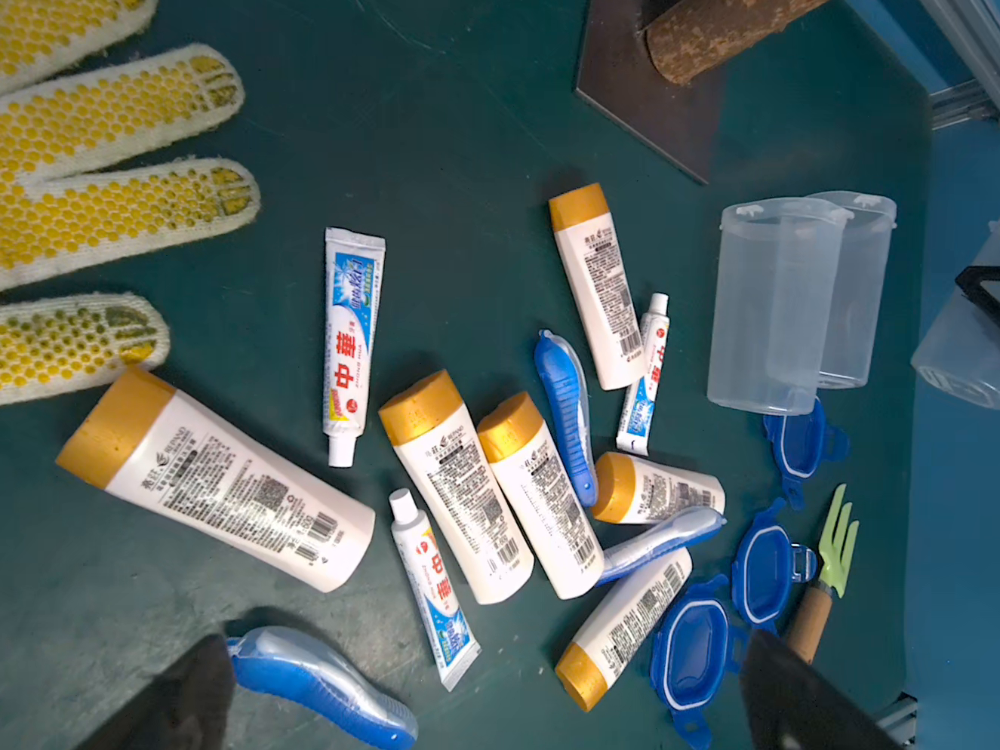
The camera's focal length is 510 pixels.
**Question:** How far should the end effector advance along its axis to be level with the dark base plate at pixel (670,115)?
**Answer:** 33.8 centimetres

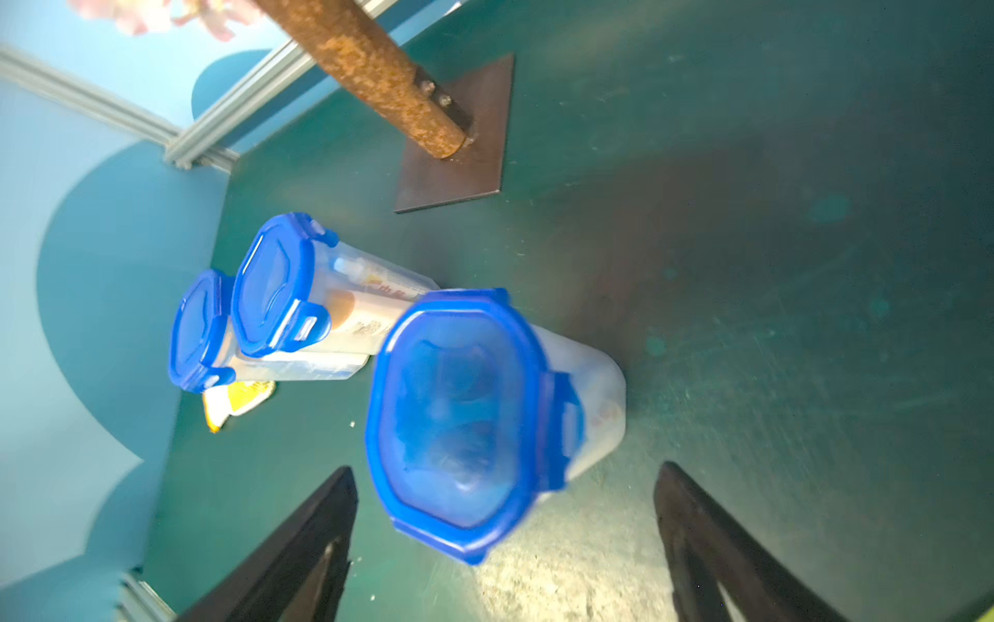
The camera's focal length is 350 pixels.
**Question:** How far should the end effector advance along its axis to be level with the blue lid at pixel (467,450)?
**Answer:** 2.2 centimetres

